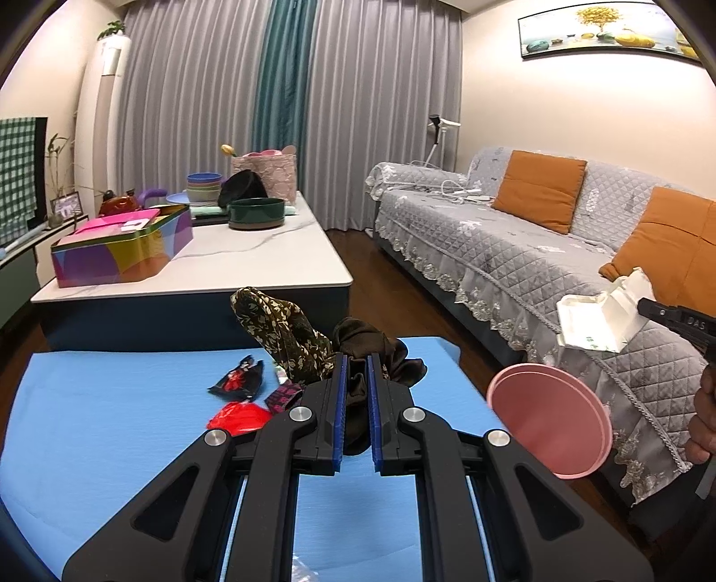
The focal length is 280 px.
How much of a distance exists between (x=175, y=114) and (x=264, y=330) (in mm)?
2316

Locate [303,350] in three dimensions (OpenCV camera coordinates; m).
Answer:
(-0.025, 0.026, 0.122)

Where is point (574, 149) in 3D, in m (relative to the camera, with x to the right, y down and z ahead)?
(1.160, -0.767, 0.990)

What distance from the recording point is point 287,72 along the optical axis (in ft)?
5.046

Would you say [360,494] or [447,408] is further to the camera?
[447,408]

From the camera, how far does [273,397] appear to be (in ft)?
0.875

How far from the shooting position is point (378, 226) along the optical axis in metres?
1.688

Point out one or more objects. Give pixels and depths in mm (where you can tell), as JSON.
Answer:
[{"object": "colourful tin", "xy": [120, 249]}, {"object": "white-topped counter", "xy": [223, 264], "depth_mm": 385}, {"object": "dark floral fabric wad", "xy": [286, 334], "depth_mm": 117}, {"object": "pink bin", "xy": [555, 425], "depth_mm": 392}, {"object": "blue table", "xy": [90, 403]}, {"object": "grey sofa", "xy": [514, 259], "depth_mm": 685}]

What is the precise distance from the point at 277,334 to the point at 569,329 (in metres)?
0.289

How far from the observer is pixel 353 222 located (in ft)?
7.406

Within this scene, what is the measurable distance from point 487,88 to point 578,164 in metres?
1.205

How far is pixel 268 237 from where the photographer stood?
53.3cm

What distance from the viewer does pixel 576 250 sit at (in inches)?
28.21

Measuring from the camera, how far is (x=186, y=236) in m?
0.465

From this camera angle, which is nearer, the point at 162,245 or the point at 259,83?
the point at 162,245

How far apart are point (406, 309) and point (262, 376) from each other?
91.6 centimetres

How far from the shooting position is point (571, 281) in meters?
0.505

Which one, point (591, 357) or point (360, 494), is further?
point (591, 357)
